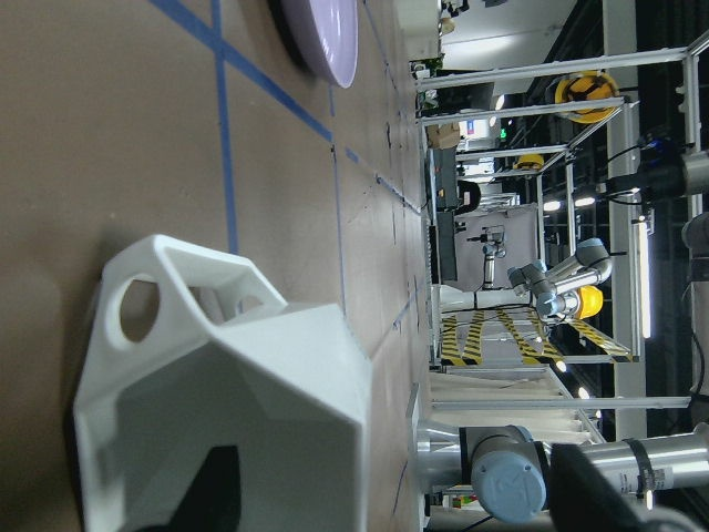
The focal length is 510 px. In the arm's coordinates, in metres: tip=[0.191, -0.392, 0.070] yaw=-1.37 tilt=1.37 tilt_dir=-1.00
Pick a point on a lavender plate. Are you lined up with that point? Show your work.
Lavender plate: pixel (326, 60)
Where the gripper would land if lowered straight down: (168, 449)
Error right in the picture ≈ 0.115 m
Error up in the picture ≈ 0.236 m
Picture right, in the arm's axes = (cos(yaw), sin(yaw)) = (cos(-1.37), sin(-1.37)) = (0.199, -0.980)
Picture up, in the arm's axes = (-sin(yaw), cos(yaw)) = (0.980, 0.199)
Move = error right × picture right + error up × picture up = 0.115 × (0.199, -0.980) + 0.236 × (0.980, 0.199) = (0.254, -0.066) m
Target = tip + move = (0.191, -0.392) + (0.254, -0.066) = (0.445, -0.458) m
Length of the move = √(0.254² + (-0.066)²) = 0.262 m
Lined up (within 0.02 m)? 0.262 ≥ 0.02, so no
